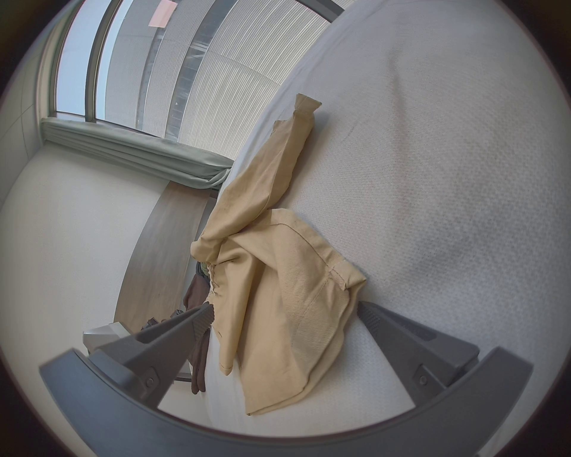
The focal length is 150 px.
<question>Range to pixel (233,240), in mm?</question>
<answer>215</answer>
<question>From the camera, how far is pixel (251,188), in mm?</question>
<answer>236</answer>
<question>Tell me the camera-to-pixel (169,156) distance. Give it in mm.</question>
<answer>975</answer>
